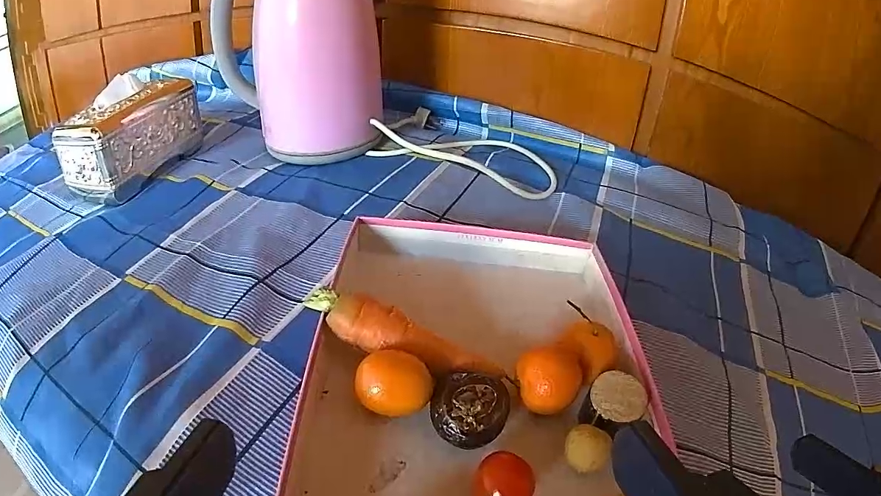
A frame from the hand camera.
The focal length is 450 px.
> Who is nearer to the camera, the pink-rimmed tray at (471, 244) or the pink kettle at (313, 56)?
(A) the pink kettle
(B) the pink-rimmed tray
(B) the pink-rimmed tray
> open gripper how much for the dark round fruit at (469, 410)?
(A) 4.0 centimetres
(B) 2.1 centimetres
(A) 4.0 centimetres
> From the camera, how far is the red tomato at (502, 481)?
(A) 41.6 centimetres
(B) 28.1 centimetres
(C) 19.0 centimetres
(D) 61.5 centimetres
(C) 19.0 centimetres
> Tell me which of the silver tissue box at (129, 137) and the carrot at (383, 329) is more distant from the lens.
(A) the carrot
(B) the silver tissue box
(B) the silver tissue box
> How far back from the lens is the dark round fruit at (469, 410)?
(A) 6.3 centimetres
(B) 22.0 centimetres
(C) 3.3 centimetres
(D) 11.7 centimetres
(B) 22.0 centimetres
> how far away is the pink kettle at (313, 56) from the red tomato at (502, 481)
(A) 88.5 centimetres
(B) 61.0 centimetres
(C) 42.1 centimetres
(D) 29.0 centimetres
(C) 42.1 centimetres
